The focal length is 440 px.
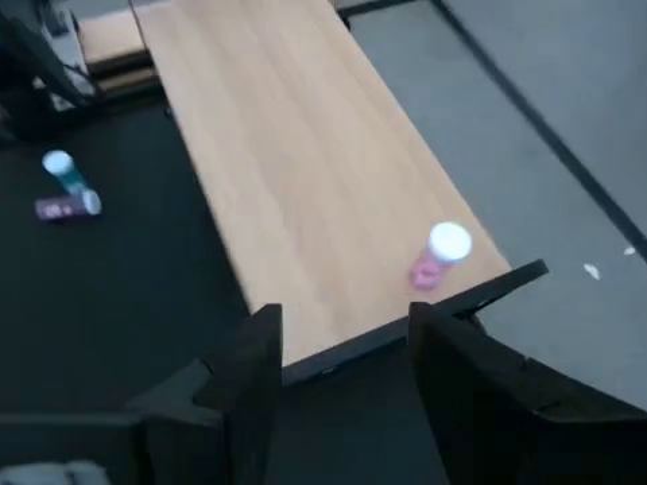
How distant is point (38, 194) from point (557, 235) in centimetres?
155.1

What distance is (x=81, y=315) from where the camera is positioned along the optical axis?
443mm

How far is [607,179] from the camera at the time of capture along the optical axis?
5.472 feet

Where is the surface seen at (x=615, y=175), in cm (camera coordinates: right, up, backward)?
(109.5, 25.1, -168.1)

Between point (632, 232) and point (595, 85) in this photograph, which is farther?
point (595, 85)

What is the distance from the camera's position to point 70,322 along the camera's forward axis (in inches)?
17.29

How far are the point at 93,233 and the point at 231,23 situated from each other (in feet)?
0.908

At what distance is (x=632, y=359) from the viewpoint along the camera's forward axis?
4.464 ft

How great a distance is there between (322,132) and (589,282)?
1.406 m

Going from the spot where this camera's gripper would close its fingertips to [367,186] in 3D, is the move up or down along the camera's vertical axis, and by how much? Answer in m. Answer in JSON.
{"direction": "up", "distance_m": 0.066}

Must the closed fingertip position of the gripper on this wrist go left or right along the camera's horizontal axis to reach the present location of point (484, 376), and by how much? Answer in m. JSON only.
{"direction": "right", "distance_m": 0.020}

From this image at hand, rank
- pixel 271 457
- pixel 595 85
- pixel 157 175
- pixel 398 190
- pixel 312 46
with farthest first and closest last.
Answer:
pixel 595 85
pixel 157 175
pixel 312 46
pixel 271 457
pixel 398 190

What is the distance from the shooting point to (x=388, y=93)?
420mm

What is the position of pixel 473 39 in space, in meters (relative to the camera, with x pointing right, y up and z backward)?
(0.666, 0.903, -1.968)

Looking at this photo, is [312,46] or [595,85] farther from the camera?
[595,85]

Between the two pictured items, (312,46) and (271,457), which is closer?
(271,457)

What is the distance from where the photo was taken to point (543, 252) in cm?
150.7

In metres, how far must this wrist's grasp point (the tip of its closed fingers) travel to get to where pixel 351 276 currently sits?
0.224

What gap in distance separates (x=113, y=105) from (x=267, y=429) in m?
0.588

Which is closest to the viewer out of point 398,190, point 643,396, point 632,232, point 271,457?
point 398,190

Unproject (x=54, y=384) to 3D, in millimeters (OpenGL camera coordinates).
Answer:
(-265, -140, -412)

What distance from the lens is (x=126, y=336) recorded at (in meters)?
0.439

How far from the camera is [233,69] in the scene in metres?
0.416

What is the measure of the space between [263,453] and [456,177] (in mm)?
1640

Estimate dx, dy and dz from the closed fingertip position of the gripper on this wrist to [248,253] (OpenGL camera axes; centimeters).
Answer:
(-6.3, 1.0, -22.4)

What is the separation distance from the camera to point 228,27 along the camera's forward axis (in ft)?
1.447

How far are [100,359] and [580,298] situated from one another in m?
1.464
